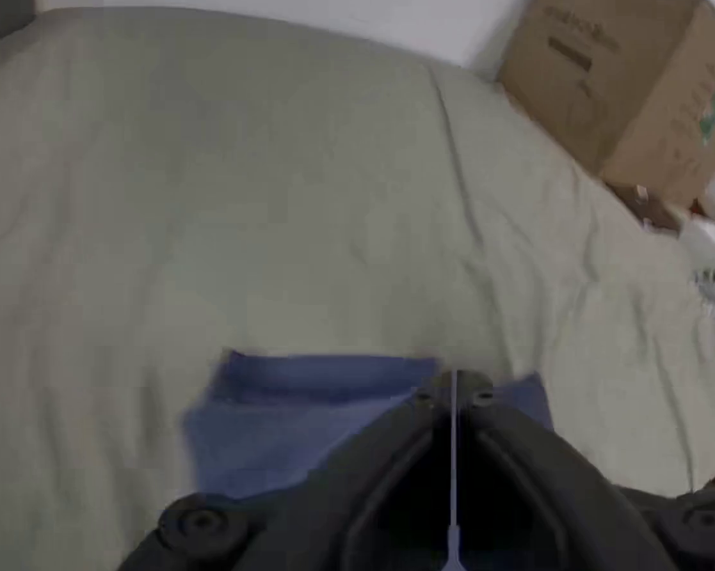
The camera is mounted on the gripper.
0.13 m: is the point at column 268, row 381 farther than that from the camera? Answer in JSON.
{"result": true}
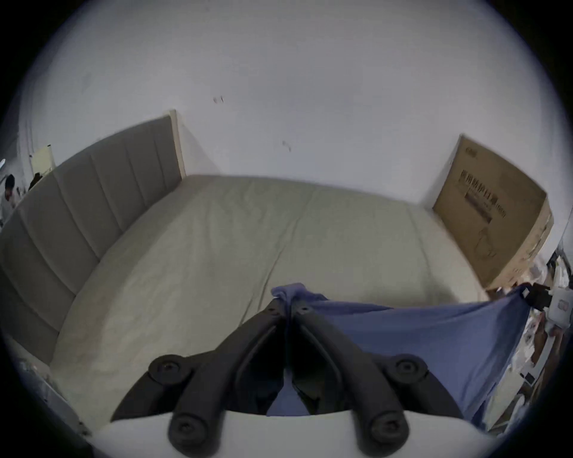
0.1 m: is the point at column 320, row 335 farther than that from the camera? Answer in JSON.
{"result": false}
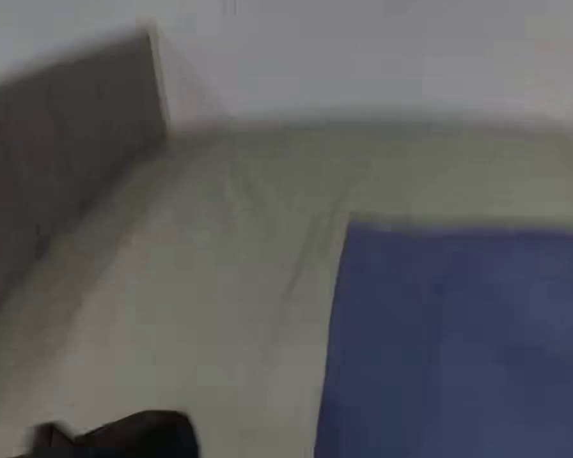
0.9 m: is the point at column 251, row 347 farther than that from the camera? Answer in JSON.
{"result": false}
